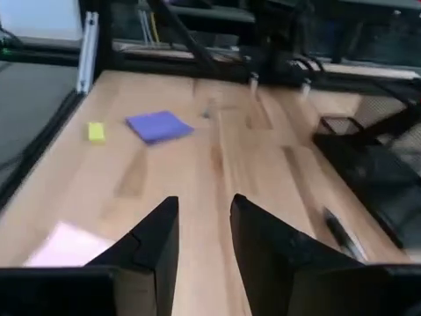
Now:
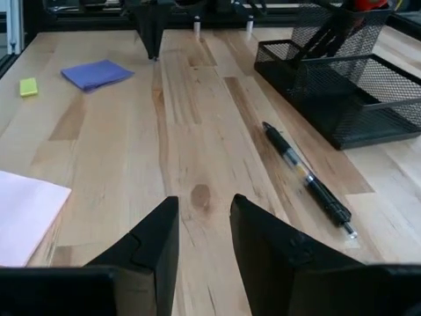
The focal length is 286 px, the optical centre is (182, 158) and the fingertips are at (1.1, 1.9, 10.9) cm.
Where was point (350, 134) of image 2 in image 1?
[413, 233]
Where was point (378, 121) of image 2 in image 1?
out of view
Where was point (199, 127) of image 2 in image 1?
[258, 201]
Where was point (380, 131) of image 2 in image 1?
out of view
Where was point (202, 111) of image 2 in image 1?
[259, 181]
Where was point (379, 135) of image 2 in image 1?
out of view
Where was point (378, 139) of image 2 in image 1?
out of view
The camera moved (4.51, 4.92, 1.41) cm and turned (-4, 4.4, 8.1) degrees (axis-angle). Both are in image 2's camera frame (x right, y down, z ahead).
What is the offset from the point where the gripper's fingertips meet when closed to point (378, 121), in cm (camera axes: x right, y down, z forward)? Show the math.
In image 1: out of view, so can't triangulate
Depth ≈ 27.3 cm
Right of the camera ≈ 19.0 cm
Down from the camera ≈ -3.5 cm
From the fingertips = (right, down, depth) - fingertips = (19.0, -3.5, 27.3) - (1.1, 1.9, 10.9) = (17.9, -5.4, 16.4) cm
Is that point where the fingertips would close? no
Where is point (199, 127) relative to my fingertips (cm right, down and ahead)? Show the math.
In image 1: (258, 201)
Lens distortion: small
Corrected for the turn = (258, 201) rotated by (4, -4.4, -8.1) degrees = (238, 171)
Parallax in y = 171 - 127 = 44 px
Pixels from centre = 171 - 158 = 13 px
Depth = (focal length × move down - pixels from centre × move ahead) / parallax = (286 × 4.92 - 13 × 1.41) / 44 = (1407.12 - 18.33) / 44 = 1388.79 / 44 = 31.6 cm
Right of the camera = (x - centre x) × depth / focal length = (199 - 182) × 31.6 / 286 = 1.9 cm
Down from the camera = (y - centre y) × depth / focal length = (127 - 158) × 31.6 / 286 = -3.4 cm
From the fingertips = (right, down, depth) - fingertips = (1.9, -3.4, 31.6) - (1.1, 1.9, 10.9) = (0.8, -5.3, 20.7) cm
Is that point where the fingertips would close? no
